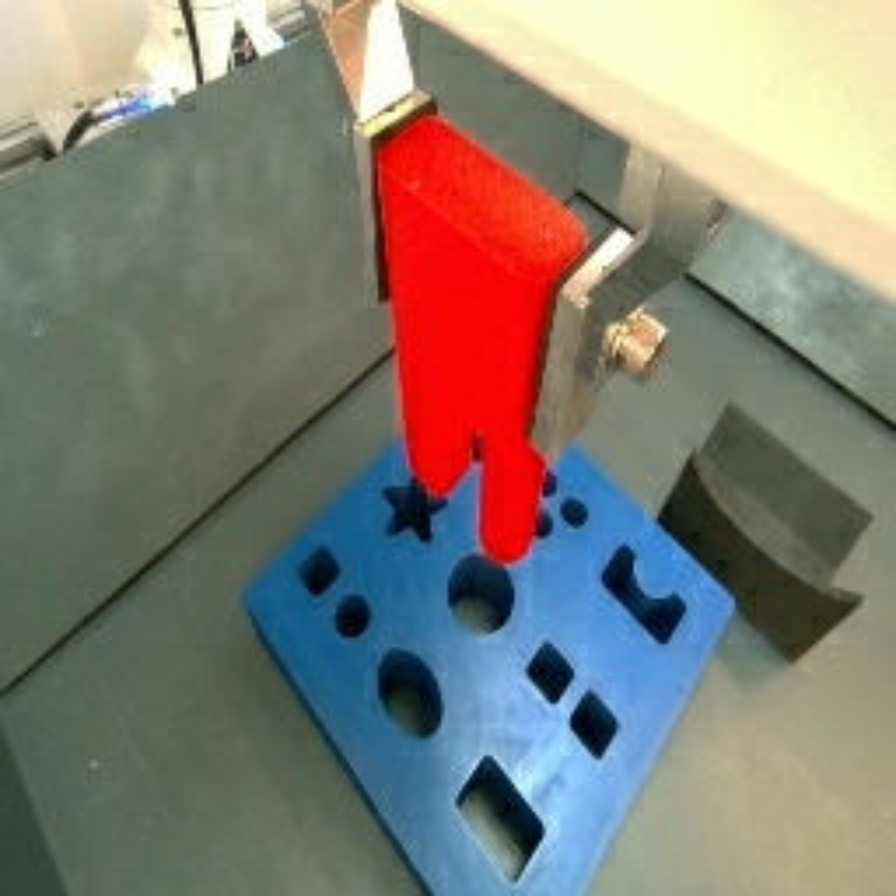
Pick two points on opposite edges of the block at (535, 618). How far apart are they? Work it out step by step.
Real size ≈ 23.3 cm
Endpoints: (361, 793), (643, 511)
Apparent size = √((643 − 361)² + (793 − 511)²) = 399 px
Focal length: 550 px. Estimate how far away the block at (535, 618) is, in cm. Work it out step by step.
Depth = focal length × real size ÷ apparent size = 550 × 23.3 ÷ 399 = 32.1 cm
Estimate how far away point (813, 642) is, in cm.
37.1
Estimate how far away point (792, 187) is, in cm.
6.1
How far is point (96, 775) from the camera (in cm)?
33.9
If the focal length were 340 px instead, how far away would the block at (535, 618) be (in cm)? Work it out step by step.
Depth = focal length × real size ÷ apparent size = 340 × 23.3 ÷ 399 = 19.9 cm
